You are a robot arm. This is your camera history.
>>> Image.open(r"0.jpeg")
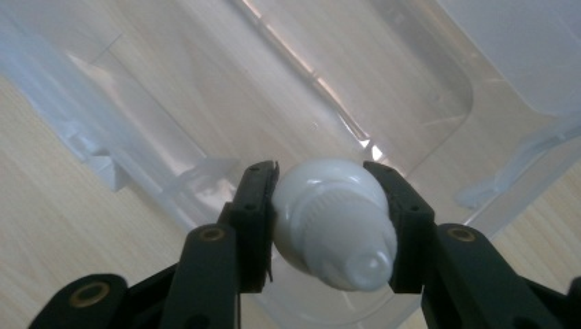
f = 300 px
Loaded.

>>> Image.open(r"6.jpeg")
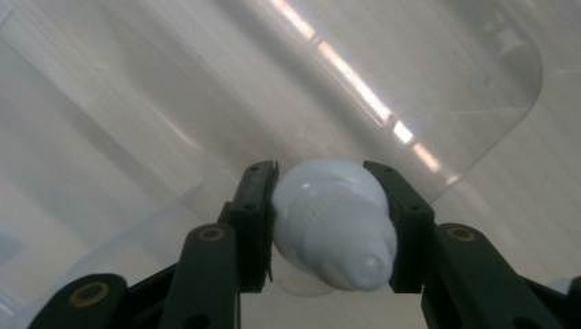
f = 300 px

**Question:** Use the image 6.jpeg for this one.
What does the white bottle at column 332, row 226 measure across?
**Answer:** 0.031 m

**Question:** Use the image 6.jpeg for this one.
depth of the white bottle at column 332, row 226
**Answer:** 0.065 m

